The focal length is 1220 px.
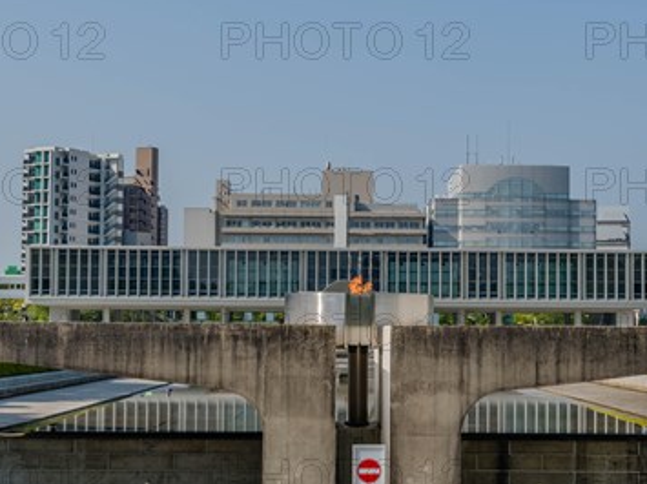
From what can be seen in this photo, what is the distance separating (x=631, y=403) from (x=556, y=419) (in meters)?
9.00

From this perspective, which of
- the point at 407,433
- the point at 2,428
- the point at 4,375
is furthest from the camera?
the point at 4,375

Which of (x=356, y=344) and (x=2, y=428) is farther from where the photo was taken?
(x=2, y=428)

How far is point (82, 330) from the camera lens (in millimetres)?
25121

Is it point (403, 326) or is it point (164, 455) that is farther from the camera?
point (164, 455)

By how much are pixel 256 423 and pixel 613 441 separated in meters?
16.4

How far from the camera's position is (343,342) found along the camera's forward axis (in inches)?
1042

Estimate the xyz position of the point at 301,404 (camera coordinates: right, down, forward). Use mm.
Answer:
(-430, 3241, 24416)

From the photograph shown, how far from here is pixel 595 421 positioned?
141ft

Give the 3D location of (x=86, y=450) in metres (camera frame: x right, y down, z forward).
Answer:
(-5.62, 4.97, 29.57)

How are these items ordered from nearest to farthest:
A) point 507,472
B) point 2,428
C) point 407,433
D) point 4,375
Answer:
point 407,433 → point 507,472 → point 2,428 → point 4,375

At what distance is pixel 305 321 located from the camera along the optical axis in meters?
27.3

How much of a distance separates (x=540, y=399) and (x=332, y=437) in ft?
124

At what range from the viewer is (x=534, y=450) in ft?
94.5

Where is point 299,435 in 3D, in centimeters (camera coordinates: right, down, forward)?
(-47, 385, 2441)

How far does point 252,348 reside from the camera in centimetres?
2460

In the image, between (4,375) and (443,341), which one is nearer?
(443,341)

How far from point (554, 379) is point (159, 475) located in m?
10.3

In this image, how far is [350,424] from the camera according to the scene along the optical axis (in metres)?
30.8

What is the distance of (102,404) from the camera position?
50.6 meters

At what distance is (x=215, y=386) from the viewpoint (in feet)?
81.3

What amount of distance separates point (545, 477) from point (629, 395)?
32949 millimetres

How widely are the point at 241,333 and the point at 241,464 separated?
5894 millimetres
